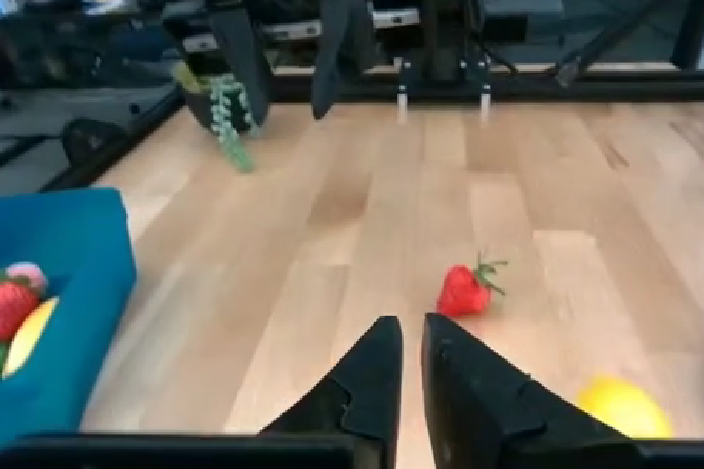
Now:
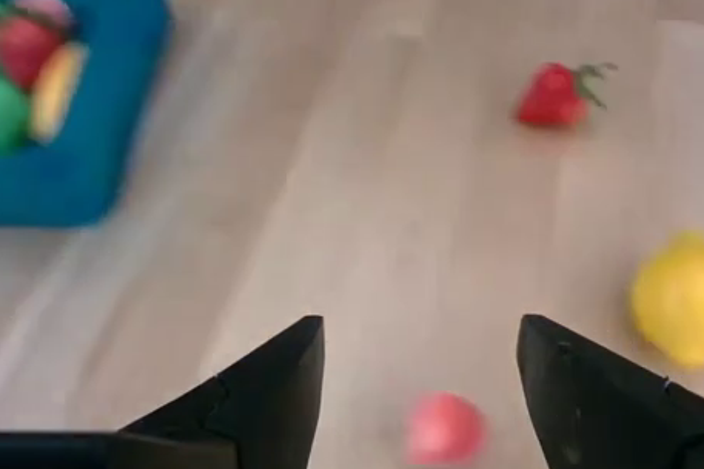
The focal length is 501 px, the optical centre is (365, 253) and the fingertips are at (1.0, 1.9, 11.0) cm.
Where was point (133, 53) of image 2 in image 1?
[103, 296]
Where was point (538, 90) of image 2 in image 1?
[448, 287]
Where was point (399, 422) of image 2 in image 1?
out of view
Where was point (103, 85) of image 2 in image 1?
[73, 322]
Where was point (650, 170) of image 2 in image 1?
[557, 336]
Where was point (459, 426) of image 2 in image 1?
out of view
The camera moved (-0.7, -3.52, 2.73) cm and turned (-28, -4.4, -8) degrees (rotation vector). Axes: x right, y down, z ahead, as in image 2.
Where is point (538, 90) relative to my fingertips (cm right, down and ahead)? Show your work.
Same point in image 1: (448, 287)
Lens distortion: small
Without the rotation = (448, 287) rotated by (28, 4.4, 8) degrees = (510, 44)
Parallax in y = 44 - 90 = -46 px
Pixels from centre = 44 - 253 = -209 px
Depth = (focal length * move down - pixels from centre * move ahead) / parallax = (501 * (-3.52) - (-209) * 2.73) / (-46) = (-1763.52 - (-570.57)) / (-46) = -1192.95 / (-46) = 25.9 cm
Right of the camera = (x - centre x) * depth / focal length = (538 - 365) * 25.9 / 501 = 8.9 cm
Down from the camera = (y - centre y) * depth / focal length = (90 - 253) * 25.9 / 501 = -8.4 cm
From the fingertips = (right, down, depth) - fingertips = (8.9, -8.4, 25.9) - (1.0, 1.9, 11.0) = (7.9, -10.3, 14.9) cm
Is that point where the fingertips would close? no
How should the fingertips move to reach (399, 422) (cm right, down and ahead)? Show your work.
Same point in image 1: out of view, so can't triangulate
Estimated depth ≈ 20.8 cm
Right of the camera = (x - centre x) * depth / focal length = (399 - 365) * 20.8 / 501 = 1.4 cm
Down from the camera = (y - centre y) * depth / focal length = (422 - 253) * 20.8 / 501 = 7.0 cm
From the fingertips = (right, down, depth) - fingertips = (1.4, 7.0, 20.8) - (1.0, 1.9, 11.0) = (0.4, 5.1, 9.8) cm
Is that point where the fingertips would close? no
